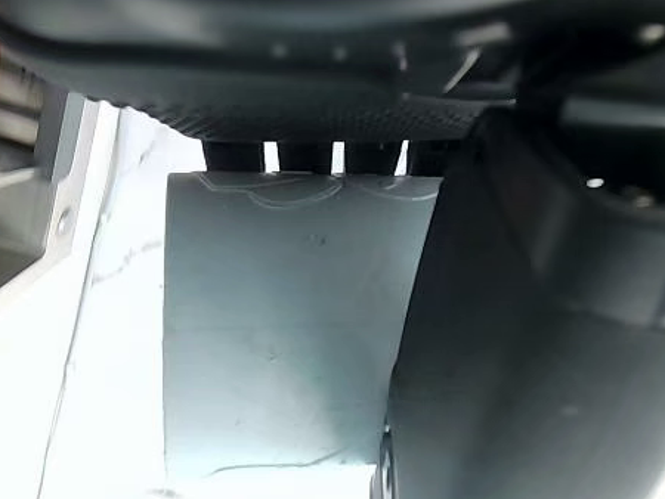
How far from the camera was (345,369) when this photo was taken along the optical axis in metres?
0.09

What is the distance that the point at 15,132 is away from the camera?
1.042ft

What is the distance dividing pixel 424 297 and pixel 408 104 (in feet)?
0.09

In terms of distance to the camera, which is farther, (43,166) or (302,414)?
(43,166)

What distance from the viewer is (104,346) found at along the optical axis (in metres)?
0.54

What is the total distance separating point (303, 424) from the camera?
0.09 meters

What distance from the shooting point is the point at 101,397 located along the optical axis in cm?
55.7

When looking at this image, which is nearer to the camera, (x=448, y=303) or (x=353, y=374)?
(x=448, y=303)

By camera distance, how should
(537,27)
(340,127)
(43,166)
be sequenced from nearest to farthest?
1. (537,27)
2. (340,127)
3. (43,166)

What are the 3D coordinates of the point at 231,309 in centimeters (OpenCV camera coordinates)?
(-1.9, 1.1, 8.1)

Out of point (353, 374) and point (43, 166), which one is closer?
point (353, 374)

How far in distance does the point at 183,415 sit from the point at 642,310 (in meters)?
0.08

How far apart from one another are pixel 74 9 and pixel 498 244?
0.05 m

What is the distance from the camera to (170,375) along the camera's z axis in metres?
0.08

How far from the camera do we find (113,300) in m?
0.52

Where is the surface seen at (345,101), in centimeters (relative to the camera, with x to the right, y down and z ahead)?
(0.2, -2.0, 6.1)

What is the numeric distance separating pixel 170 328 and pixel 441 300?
4.8cm

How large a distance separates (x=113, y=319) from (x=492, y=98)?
22.27 inches

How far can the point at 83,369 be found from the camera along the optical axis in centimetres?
54.2

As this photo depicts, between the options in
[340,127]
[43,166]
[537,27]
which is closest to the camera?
[537,27]

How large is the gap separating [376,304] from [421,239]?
0.02 m

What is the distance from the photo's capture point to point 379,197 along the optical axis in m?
0.09

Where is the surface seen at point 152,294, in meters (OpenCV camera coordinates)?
(-0.221, 0.055, 0.533)
